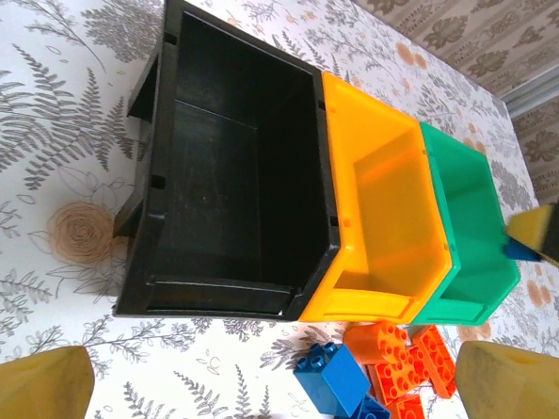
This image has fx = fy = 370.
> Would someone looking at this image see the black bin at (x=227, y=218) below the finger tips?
No.
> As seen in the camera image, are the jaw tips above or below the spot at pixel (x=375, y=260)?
The jaw tips appear below the spot at pixel (x=375, y=260) in the camera image.
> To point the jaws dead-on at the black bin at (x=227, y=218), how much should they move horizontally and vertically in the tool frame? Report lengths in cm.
The in-plane displacement from the gripper axis to the black bin at (x=227, y=218) amounts to 3.2 centimetres left and 4.4 centimetres down.
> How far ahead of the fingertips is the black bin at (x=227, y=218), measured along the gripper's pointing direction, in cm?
The approach-axis offset between the TCP and the black bin at (x=227, y=218) is 18.3 centimetres.
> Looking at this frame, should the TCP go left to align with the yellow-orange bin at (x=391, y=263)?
no
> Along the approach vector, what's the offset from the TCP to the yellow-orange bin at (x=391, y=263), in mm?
Counting only the direction the gripper points, the yellow-orange bin at (x=391, y=263) is ahead of the jaw tips by 212 millimetres.
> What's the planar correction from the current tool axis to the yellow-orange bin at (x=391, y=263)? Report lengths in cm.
Aligning the claw with the yellow-orange bin at (x=391, y=263) in the tool frame takes 11.0 centimetres right and 10.1 centimetres down.
